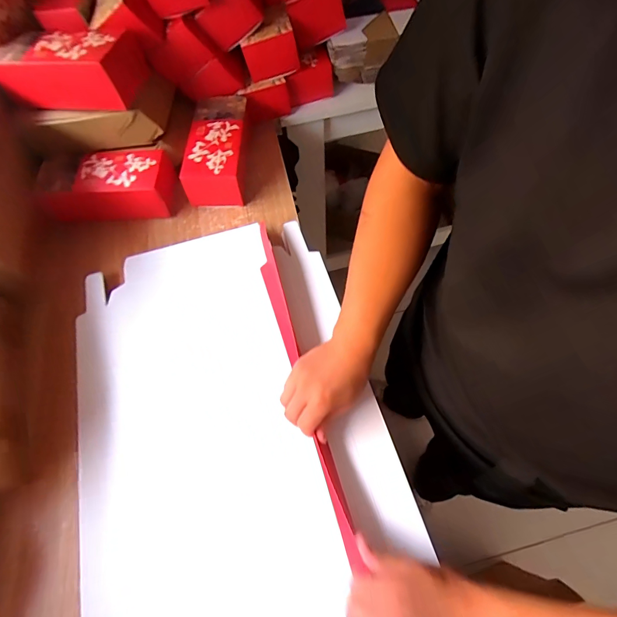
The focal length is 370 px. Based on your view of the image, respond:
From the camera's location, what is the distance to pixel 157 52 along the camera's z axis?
0.530m

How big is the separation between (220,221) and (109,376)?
0.291 m

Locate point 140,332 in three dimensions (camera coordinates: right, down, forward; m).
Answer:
(-0.255, 0.037, 0.557)

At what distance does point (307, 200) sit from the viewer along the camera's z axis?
97.3cm

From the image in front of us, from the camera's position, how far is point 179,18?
1.763 ft

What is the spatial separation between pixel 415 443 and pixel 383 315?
1.080 meters

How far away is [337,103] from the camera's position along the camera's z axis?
748 millimetres

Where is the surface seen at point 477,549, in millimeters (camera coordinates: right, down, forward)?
(500, 711, 1082)

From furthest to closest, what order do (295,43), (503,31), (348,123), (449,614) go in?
(348,123), (295,43), (449,614), (503,31)

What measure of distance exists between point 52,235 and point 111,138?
0.175m

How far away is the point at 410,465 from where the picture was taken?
1317 millimetres

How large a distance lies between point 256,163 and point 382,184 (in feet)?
1.240

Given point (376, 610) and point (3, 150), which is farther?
point (3, 150)

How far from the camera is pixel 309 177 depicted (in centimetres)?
90.9

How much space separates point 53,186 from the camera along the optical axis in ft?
1.755

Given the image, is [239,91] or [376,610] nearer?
[376,610]

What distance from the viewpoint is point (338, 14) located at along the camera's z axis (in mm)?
665

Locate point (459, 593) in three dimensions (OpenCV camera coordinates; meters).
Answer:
(0.131, 0.246, 0.317)

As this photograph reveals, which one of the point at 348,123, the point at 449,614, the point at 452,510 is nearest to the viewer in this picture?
the point at 449,614

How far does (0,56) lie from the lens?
49.8 cm

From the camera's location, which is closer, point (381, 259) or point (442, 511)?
point (381, 259)

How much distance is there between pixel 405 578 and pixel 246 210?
1.752 ft

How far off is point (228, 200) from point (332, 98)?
0.335 m
